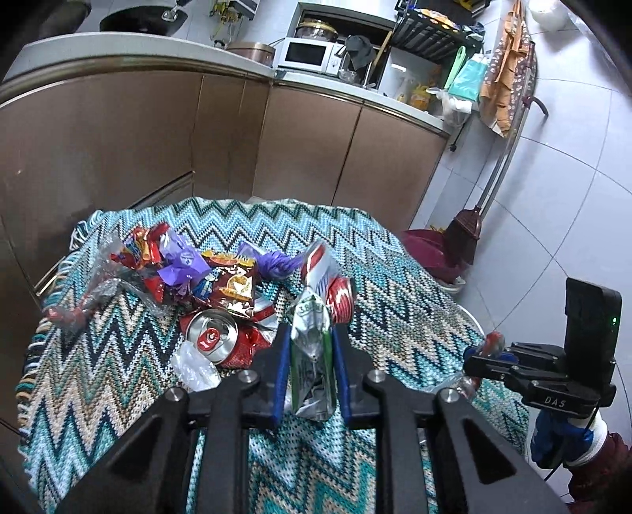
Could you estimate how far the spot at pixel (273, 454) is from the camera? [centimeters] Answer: It's about 14.9 centimeters away.
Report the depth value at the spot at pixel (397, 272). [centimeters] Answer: About 38.1 centimeters from the camera.
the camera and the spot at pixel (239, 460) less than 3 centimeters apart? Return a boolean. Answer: False
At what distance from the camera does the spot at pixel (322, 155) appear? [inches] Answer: The depth is 43.7 inches.
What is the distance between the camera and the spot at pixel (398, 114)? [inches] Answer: Around 36.1 inches.
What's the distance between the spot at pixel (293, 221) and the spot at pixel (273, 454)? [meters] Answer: roughly 0.360 meters
